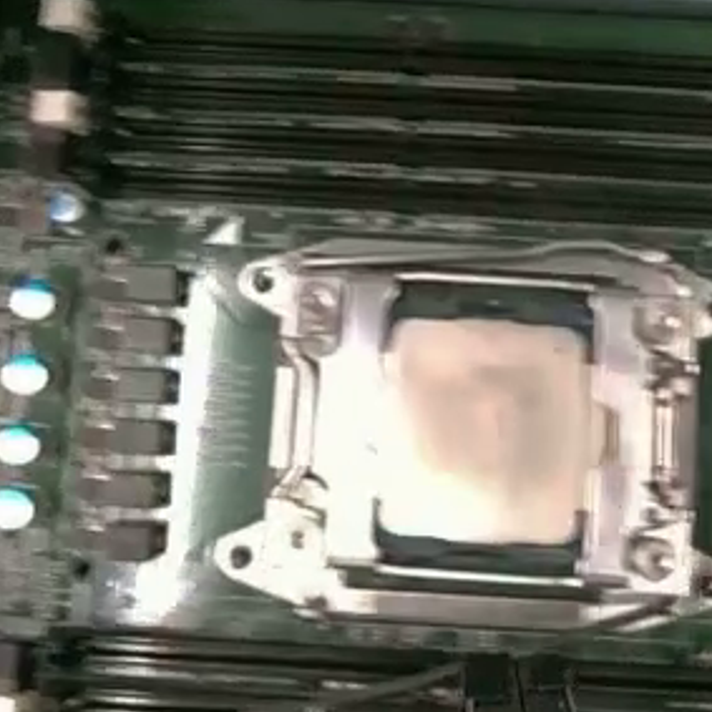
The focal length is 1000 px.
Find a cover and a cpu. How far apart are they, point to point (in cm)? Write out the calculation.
Cover: at (655, 386), depth: about 19.8 cm
Cpu: at (479, 428), depth: about 19.6 cm
Difference in the image plane: about 3.6 cm
Depth difference = 19.8 - 19.6 = 0.2 cm
Straight-line distance = sqrt(difference in the image plane^2 + depth difference^2) = sqrt(3.6^2 + 0.2^2) = 3.6 cm
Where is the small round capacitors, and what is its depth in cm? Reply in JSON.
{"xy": [28, 366], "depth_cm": 19.6}
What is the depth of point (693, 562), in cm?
19.8
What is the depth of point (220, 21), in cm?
21.4
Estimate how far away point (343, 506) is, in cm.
19.5
